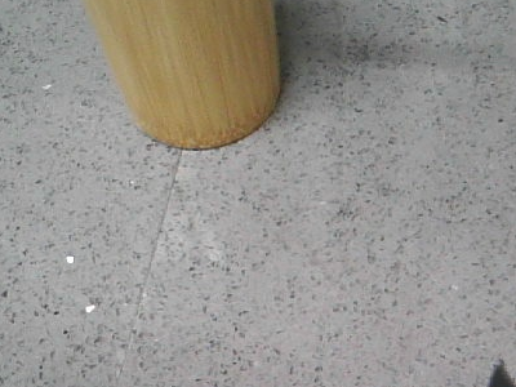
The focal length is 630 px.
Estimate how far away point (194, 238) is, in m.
0.290
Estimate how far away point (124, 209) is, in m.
0.298
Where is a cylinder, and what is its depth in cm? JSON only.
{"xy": [188, 38], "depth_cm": 25.8}
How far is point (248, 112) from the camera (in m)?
0.307
